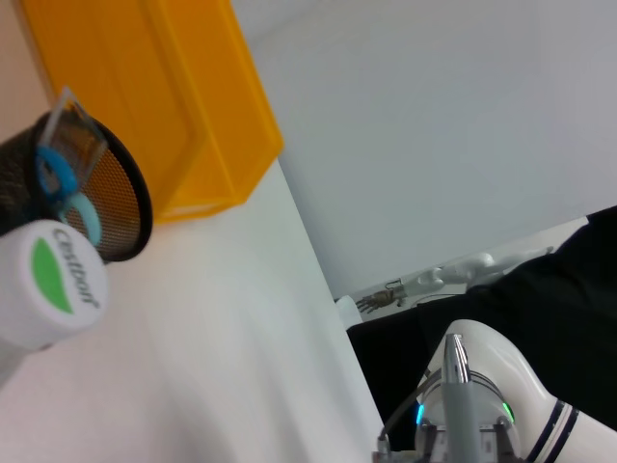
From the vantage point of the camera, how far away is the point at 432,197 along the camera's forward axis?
830mm

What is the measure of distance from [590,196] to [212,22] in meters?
0.530

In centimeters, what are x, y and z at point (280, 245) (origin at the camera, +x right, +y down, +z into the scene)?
(-2.8, 1.5, 75.1)

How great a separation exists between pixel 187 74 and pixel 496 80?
0.501 meters

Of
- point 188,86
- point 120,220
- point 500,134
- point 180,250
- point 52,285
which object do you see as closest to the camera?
point 52,285

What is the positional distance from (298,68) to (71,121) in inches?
24.84

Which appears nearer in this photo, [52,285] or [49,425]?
[52,285]

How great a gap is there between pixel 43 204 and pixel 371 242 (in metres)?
0.640

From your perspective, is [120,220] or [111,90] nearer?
[120,220]

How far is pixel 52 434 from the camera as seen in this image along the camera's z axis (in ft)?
1.159

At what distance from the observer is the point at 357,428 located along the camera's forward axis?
2.495ft

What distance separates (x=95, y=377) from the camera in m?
0.399

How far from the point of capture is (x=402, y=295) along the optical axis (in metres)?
2.466

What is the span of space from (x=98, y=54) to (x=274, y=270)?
1.124 feet

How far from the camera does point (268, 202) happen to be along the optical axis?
770 mm

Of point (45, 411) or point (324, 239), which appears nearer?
point (45, 411)

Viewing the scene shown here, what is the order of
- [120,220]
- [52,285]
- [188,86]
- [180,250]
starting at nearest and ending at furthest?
[52,285], [120,220], [188,86], [180,250]

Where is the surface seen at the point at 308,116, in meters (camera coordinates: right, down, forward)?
(0.011, -0.172, 0.862)

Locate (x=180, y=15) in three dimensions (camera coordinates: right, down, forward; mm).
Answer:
(-113, -203, 551)

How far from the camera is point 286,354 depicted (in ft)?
2.161

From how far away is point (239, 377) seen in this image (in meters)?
0.557

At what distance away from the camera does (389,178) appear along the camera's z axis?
2.767ft

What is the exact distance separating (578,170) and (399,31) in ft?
0.979
